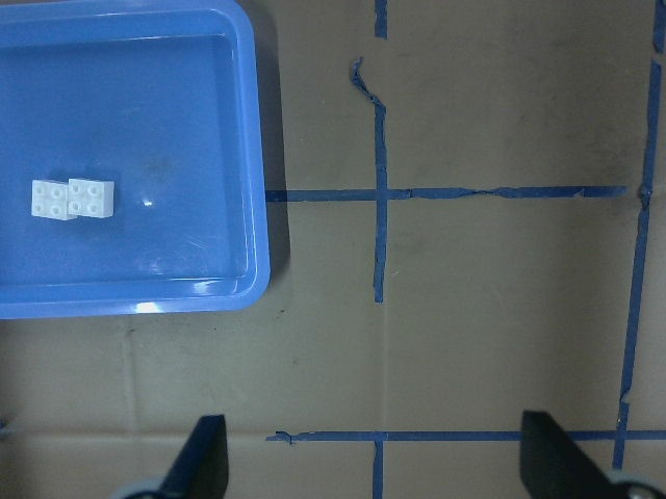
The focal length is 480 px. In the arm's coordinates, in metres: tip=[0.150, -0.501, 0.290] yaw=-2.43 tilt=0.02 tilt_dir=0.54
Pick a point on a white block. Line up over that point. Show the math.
White block: pixel (91, 197)
Spot straight below the gripper: (356, 277)
Error right in the image ≈ -0.232 m
Error up in the image ≈ 0.081 m
Image right, in the arm's axes = (cos(yaw), sin(yaw)) = (cos(-2.43), sin(-2.43)) = (-0.757, -0.653)
Image up, in the arm's axes = (-sin(yaw), cos(yaw)) = (0.653, -0.757)
Move = error right × image right + error up × image up = -0.232 × (-0.757, -0.653) + 0.081 × (0.653, -0.757) = (0.229, 0.090) m
Goal = tip + move = (0.150, -0.501) + (0.229, 0.090) = (0.379, -0.411) m
Distance to move = √(0.229² + 0.090²) = 0.246 m
Already lined up (within 0.02 m)? 0.246 ≥ 0.02, so no
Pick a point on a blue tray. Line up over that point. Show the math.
Blue tray: pixel (128, 93)
Spot straight below the gripper: (356, 277)
Error right in the image ≈ -0.198 m
Error up in the image ≈ 0.172 m
Image right, in the arm's axes = (cos(yaw), sin(yaw)) = (cos(-2.43), sin(-2.43)) = (-0.757, -0.653)
Image up, in the arm's axes = (-sin(yaw), cos(yaw)) = (0.653, -0.757)
Move = error right × image right + error up × image up = -0.198 × (-0.757, -0.653) + 0.172 × (0.653, -0.757) = (0.262, -0.001) m
Goal = tip + move = (0.150, -0.501) + (0.262, -0.001) = (0.412, -0.502) m
Distance to move = √(0.262² + (-0.001)²) = 0.262 m
Already lined up (within 0.02 m)? 0.262 ≥ 0.02, so no
